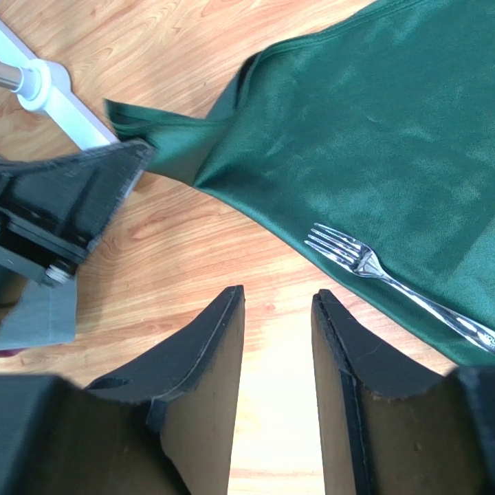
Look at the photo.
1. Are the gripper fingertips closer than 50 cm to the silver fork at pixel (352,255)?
Yes
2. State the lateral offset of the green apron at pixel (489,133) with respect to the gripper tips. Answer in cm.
About 14.0 cm right, I think.
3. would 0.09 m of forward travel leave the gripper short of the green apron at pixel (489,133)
Yes
